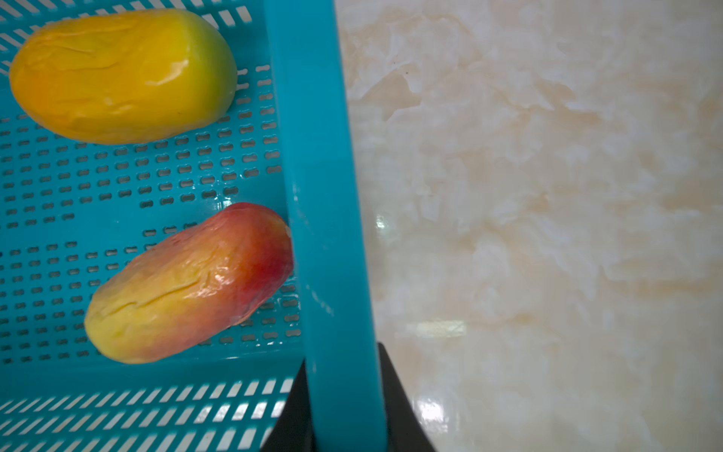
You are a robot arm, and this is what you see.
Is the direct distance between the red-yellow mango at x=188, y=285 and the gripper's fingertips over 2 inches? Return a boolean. True
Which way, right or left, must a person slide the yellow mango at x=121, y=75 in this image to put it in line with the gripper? right
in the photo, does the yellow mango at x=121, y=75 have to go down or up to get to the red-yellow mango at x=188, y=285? down
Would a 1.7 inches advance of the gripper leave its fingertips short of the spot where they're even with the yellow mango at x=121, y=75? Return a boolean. True
